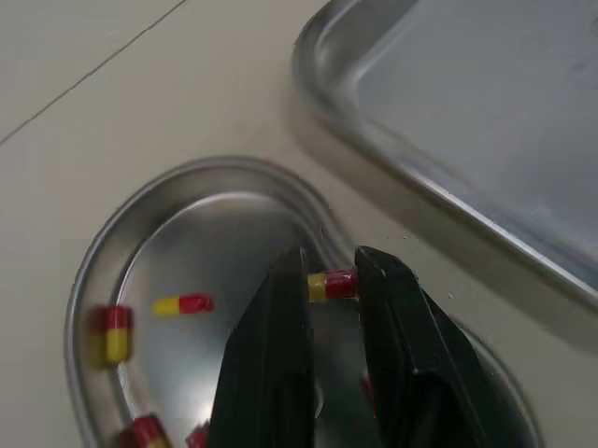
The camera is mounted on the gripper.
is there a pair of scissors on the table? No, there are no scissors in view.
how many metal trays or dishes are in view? two
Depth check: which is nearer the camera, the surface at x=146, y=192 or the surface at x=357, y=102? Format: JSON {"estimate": "surface at x=146, y=192"}
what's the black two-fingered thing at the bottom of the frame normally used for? gripping and picking up objects
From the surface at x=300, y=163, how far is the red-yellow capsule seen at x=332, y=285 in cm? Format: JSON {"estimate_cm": 8.8}
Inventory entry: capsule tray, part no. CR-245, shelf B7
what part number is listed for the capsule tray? The part number listed is CR-245.
